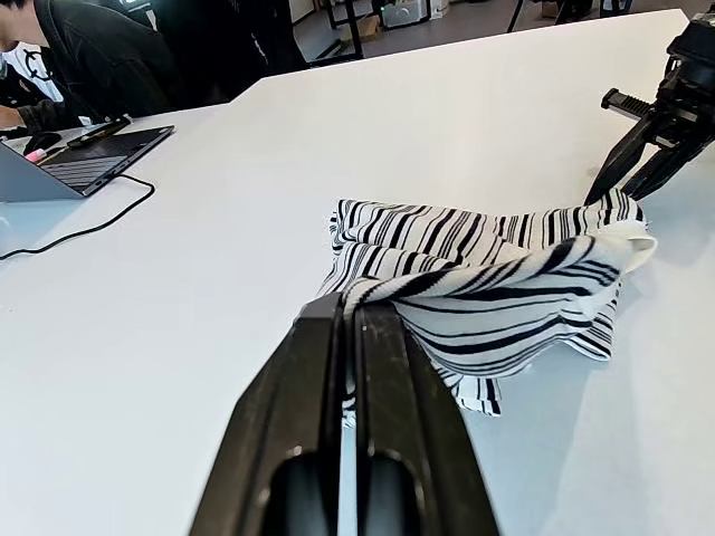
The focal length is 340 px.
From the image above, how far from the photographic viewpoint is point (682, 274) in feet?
0.73

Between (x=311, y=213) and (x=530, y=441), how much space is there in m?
0.29

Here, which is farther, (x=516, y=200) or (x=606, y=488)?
(x=516, y=200)

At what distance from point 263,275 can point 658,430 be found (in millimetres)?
302

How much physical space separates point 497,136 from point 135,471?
0.46 m

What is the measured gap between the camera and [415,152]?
1.370 ft

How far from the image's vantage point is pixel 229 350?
27.3cm

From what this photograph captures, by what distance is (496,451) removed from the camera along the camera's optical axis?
17.9cm

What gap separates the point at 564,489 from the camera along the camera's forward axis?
16.3 centimetres

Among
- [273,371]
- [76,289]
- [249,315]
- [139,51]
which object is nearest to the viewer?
[273,371]

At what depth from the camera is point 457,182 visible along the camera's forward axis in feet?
1.15

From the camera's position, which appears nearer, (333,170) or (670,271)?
(670,271)

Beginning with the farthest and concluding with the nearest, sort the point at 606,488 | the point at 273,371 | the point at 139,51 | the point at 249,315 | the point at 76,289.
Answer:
the point at 139,51
the point at 76,289
the point at 249,315
the point at 606,488
the point at 273,371

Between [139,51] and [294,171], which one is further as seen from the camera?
[139,51]

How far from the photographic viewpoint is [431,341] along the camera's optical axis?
10.8 cm

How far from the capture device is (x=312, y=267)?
314 mm

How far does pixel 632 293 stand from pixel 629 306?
0.01 metres

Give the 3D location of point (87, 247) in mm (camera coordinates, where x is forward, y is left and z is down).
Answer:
(444, 358, -52)

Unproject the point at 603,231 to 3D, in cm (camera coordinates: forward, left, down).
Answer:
(23.9, -17.1, -3.9)

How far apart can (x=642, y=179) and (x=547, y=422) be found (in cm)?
19.6

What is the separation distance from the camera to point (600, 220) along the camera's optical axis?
24.6 cm

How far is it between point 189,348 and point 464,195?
285 mm

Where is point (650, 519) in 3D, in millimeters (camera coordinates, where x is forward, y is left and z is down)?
(149, -130, 104)
